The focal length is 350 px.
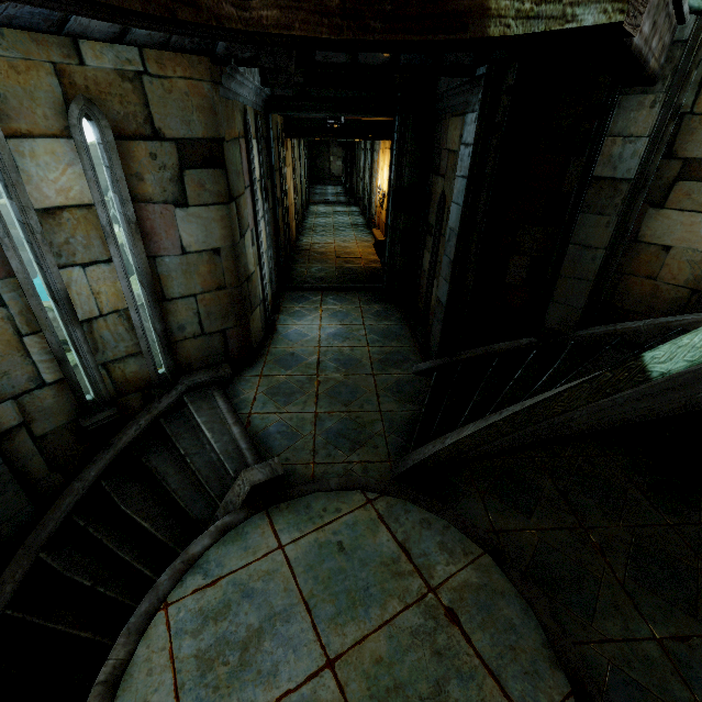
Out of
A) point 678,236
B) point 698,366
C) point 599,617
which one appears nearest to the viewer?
point 698,366

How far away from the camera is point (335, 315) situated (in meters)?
7.90

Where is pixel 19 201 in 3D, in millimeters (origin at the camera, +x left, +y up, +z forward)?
(3303, 1488, 3499)

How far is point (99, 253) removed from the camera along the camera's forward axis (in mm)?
4134

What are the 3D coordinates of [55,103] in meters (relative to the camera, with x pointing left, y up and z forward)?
(2.88, 2.41, 3.43)

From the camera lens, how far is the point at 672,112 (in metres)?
3.34

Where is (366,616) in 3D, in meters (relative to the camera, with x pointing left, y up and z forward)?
(-0.13, -2.20, 2.91)

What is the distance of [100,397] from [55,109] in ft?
10.9

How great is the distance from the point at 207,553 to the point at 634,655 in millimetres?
3642

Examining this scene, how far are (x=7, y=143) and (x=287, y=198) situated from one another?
25.6 feet

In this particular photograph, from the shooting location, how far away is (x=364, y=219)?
59.8 ft

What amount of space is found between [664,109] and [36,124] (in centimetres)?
603

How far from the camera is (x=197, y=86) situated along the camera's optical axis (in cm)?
401

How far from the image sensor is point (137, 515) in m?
4.30

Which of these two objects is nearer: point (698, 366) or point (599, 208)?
point (698, 366)

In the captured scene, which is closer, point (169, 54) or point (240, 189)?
point (169, 54)

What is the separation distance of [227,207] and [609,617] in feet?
19.5

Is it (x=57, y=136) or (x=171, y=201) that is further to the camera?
(x=171, y=201)

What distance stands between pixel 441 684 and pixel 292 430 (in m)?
2.97

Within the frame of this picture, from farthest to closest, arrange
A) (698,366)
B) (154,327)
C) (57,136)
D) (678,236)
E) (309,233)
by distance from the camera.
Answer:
(309,233) > (154,327) > (678,236) > (57,136) > (698,366)

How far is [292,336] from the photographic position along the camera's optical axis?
7.02 metres

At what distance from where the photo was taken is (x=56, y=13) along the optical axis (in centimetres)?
266

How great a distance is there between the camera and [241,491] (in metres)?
3.78
